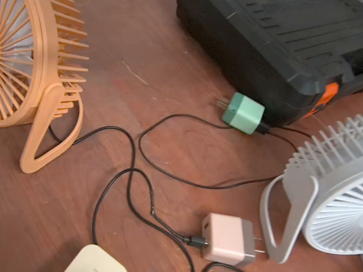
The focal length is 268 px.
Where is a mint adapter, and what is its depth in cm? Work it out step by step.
Position in the image: (241, 118)
Edge pixels: (227, 105), (260, 122)
Apparent span = sqrt((260 - 227)**2 + (122 - 105)**2) = 37 px
Actual span ~ 4.7 cm
Depth = focal length * actual span / apparent span = 268 * 4.7 / 37 = 34.0 cm
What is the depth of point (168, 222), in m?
0.274
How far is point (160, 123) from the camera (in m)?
0.340
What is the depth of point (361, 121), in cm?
24.1
